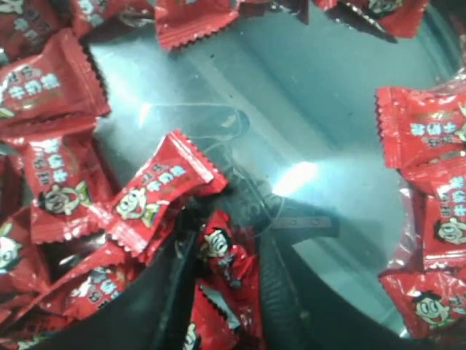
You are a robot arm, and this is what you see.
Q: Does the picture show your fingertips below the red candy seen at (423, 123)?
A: yes
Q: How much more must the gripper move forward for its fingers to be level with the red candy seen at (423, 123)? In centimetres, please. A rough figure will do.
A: 2 cm
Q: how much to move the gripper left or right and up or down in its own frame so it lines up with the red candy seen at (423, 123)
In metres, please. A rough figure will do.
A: right by 0.07 m, up by 0.04 m
